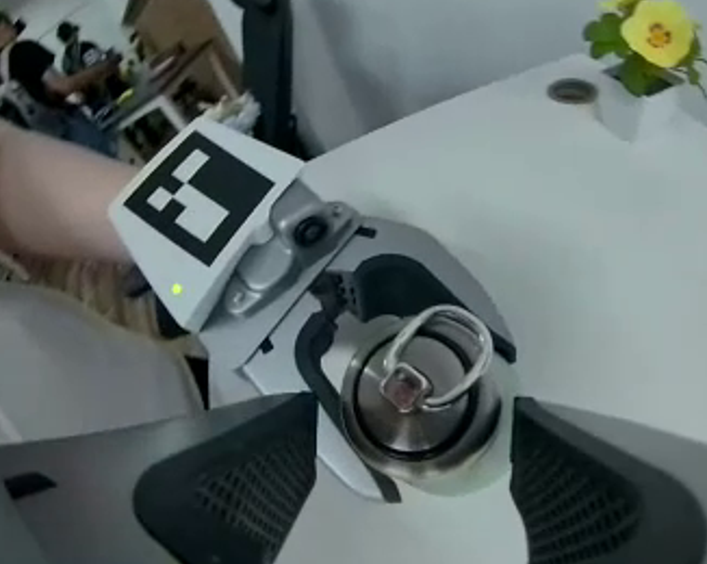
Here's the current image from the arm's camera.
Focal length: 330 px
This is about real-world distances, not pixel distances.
1. From the spot at pixel <523, 296>, how far is the spot at pixel <378, 426>?
18.5 cm
2. Which one is deeper in the image, the spot at pixel <523, 296> or the spot at pixel <378, 426>?
the spot at pixel <523, 296>
3. I'd like the distance from the camera to the spot at pixel <493, 14>.
49.2 cm
4. How much farther away does the spot at pixel <486, 14> sit than the spot at pixel <695, 278>?
33.3 cm
5. depth of the spot at pixel <541, 274>
23.4 cm
6. Judging from the image, how far is the spot at pixel <541, 274> from the spot at pixel <486, 14>?
62.1 cm
